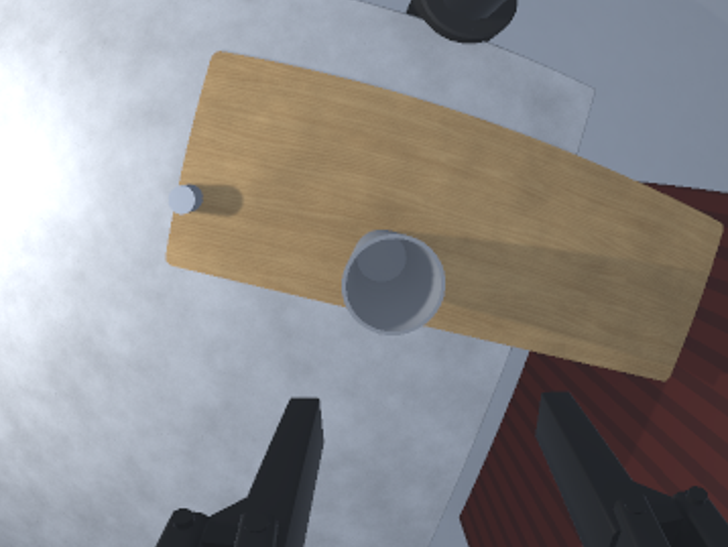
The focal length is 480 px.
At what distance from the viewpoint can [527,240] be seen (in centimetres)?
44.3

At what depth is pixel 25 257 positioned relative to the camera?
42.4 cm

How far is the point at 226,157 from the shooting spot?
1.360 feet

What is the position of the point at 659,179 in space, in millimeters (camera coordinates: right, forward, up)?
(758, 1072, 257)

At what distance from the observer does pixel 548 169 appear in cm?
42.9

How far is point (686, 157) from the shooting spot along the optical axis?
106.1cm

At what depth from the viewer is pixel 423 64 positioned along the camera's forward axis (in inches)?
15.98

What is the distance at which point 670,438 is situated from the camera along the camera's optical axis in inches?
23.47

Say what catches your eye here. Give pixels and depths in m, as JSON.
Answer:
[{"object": "cup", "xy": [393, 283], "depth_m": 0.430}, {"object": "cap", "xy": [186, 198], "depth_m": 0.396}]

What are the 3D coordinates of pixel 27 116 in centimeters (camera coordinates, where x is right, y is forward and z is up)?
(-34.3, 39.3, 16.4)

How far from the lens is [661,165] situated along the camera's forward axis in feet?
3.49
